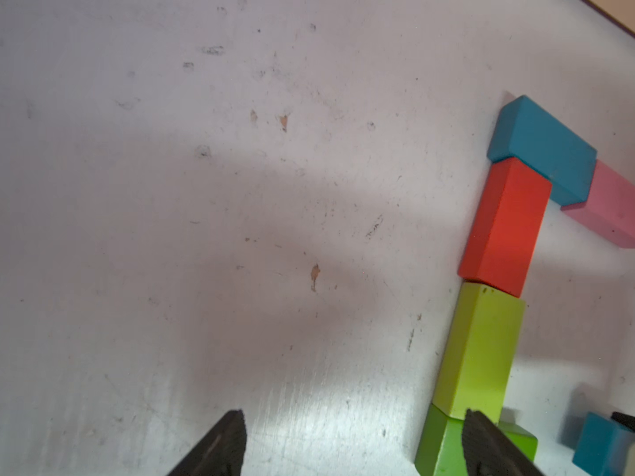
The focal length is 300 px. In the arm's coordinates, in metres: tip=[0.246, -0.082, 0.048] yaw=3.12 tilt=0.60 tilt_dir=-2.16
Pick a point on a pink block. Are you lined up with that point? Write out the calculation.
Pink block: at (610, 211)
Where the gripper would land if lowered straight down: (322, 386)
Gap right in the image ≈ 0.162 m
Gap up in the image ≈ 0.078 m
Image right, in the arm's axes = (cos(yaw), sin(yaw)) = (cos(3.12), sin(3.12)) = (-1.000, 0.022)
Image up, in the arm's axes = (-sin(yaw), cos(yaw)) = (-0.022, -1.000)
Move = gap right × image right + gap up × image up = 0.162 × (-1.000, 0.022) + 0.078 × (-0.022, -1.000) = (-0.164, -0.074) m
New position = tip + move = (0.246, -0.082) + (-0.164, -0.074) = (0.082, -0.156) m
Length of the move = √((-0.164)² + (-0.074)²) = 0.180 m
Lined up (within 0.02 m)? 0.180 ≥ 0.02, so no
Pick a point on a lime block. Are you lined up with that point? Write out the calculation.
Lime block: at (479, 351)
Where the gripper would land if lowered straight down: (322, 386)
Gap right in the image ≈ 0.072 m
Gap up in the image ≈ 0.012 m
Image right, in the arm's axes = (cos(yaw), sin(yaw)) = (cos(3.12), sin(3.12)) = (-1.000, 0.022)
Image up, in the arm's axes = (-sin(yaw), cos(yaw)) = (-0.022, -1.000)
Move = gap right × image right + gap up × image up = 0.072 × (-1.000, 0.022) + 0.012 × (-0.022, -1.000) = (-0.072, -0.010) m
New position = tip + move = (0.246, -0.082) + (-0.072, -0.010) = (0.174, -0.092) m
Length of the move = √((-0.072)² + (-0.010)²) = 0.073 m
Lined up (within 0.02 m)? 0.073 ≥ 0.02, so no
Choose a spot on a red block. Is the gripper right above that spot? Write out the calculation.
Red block: at (507, 227)
Where the gripper would land if lowered straight down: (322, 386)
Gap right in the image ≈ 0.089 m
Gap up in the image ≈ 0.066 m
Image right, in the arm's axes = (cos(yaw), sin(yaw)) = (cos(3.12), sin(3.12)) = (-1.000, 0.022)
Image up, in the arm's axes = (-sin(yaw), cos(yaw)) = (-0.022, -1.000)
Move = gap right × image right + gap up × image up = 0.089 × (-1.000, 0.022) + 0.066 × (-0.022, -1.000) = (-0.090, -0.064) m
New position = tip + move = (0.246, -0.082) + (-0.090, -0.064) = (0.156, -0.146) m
Length of the move = √((-0.090)² + (-0.064)²) = 0.110 m
Lined up (within 0.02 m)? 0.110 ≥ 0.02, so no
